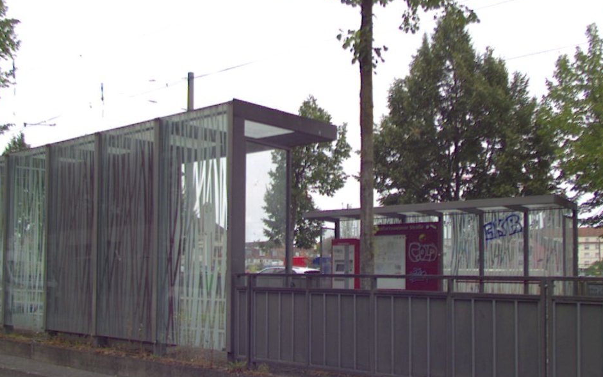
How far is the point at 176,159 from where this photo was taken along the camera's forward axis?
7.39 m

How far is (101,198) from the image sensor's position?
8.04m

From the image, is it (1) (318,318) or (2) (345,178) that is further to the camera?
(2) (345,178)

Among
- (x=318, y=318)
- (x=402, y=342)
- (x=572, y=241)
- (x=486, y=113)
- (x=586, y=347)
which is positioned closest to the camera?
(x=586, y=347)

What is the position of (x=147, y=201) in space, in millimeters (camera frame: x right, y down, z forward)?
(-1853, 148, 7606)

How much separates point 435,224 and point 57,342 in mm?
12339

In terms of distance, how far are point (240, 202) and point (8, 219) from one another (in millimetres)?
4796

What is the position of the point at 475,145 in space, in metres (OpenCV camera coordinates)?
(7.80, -1.82, 29.64)

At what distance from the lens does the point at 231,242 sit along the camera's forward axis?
6483mm

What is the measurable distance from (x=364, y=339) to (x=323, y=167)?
15114 mm

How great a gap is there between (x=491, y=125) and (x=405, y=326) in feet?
79.0

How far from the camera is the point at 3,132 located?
41.4 feet

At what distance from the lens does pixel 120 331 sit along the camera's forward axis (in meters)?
7.69

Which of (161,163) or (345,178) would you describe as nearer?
(161,163)

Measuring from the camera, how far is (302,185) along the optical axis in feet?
71.7

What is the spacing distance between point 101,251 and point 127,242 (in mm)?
423

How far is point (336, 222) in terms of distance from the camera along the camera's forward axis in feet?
68.1

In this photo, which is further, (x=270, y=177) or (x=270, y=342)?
(x=270, y=177)

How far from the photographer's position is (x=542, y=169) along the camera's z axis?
1122 inches

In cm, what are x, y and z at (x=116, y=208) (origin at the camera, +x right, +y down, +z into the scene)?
(-233, 24, 793)

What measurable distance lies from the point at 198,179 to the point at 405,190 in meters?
26.5

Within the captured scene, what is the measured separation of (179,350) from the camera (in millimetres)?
6979

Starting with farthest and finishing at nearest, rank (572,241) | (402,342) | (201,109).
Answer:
(572,241), (201,109), (402,342)
